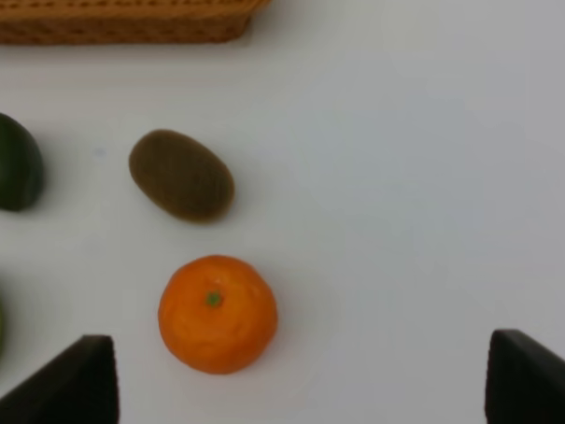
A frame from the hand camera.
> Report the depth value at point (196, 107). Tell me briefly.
Point (196, 107) is at a depth of 45.9 cm.
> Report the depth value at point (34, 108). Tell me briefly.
Point (34, 108) is at a depth of 46.1 cm.
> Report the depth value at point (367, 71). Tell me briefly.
Point (367, 71) is at a depth of 47.4 cm.
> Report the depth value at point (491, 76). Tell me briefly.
Point (491, 76) is at a depth of 47.0 cm.
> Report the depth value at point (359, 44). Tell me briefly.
Point (359, 44) is at a depth of 48.8 cm.
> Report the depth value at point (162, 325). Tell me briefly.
Point (162, 325) is at a depth of 33.6 cm.
